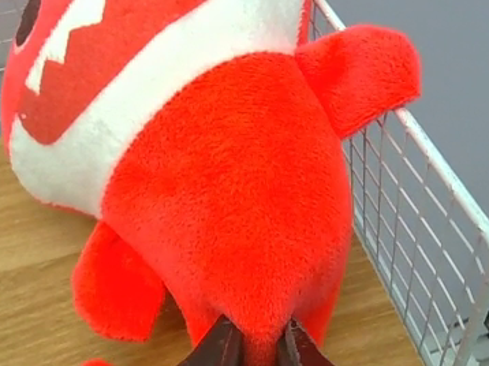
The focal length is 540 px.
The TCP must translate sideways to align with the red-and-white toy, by 0.5 inches left.
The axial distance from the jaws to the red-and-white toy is 1.1 inches.
